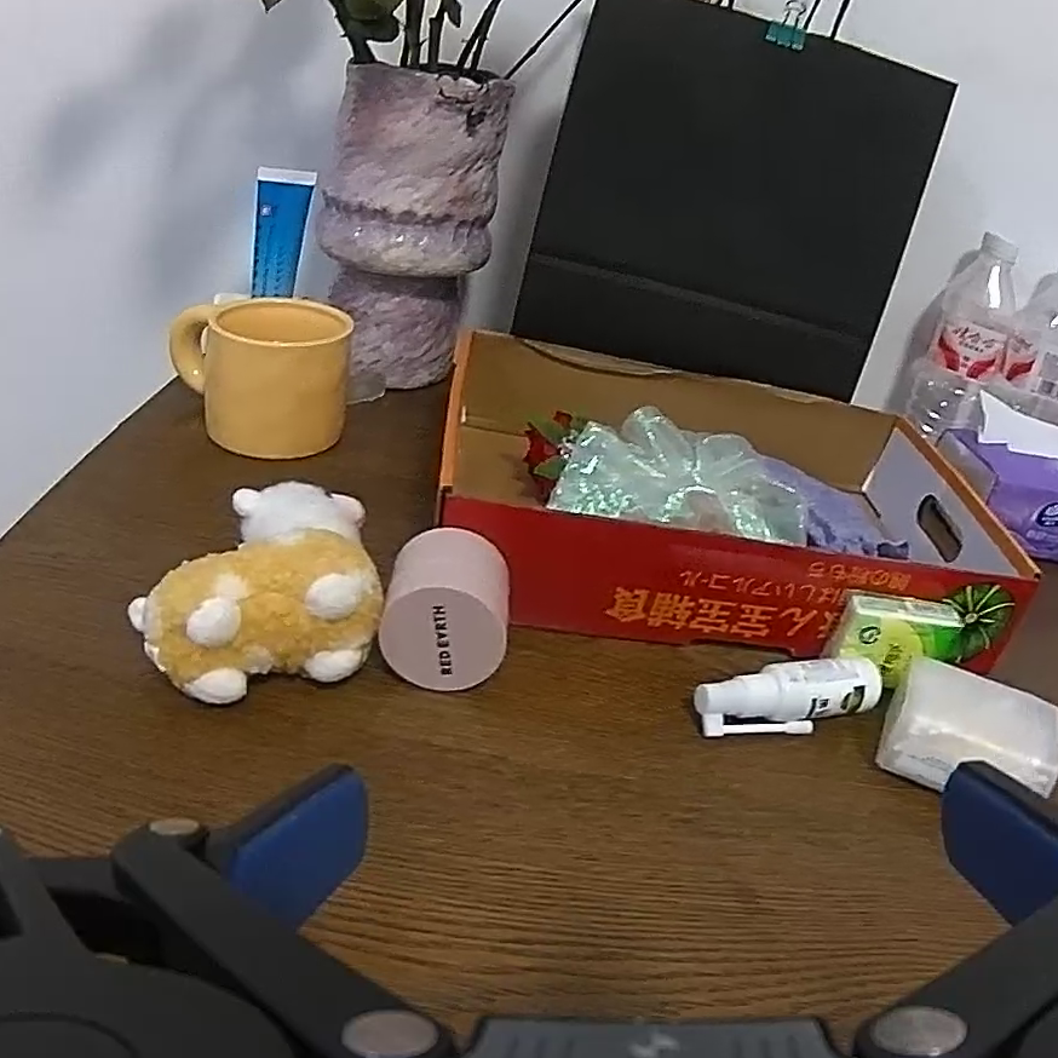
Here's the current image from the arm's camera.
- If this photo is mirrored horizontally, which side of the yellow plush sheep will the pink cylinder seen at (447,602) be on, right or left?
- left
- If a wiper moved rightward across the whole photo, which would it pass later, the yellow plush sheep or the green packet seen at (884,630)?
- the green packet
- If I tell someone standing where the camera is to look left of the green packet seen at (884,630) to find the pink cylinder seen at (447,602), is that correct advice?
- yes
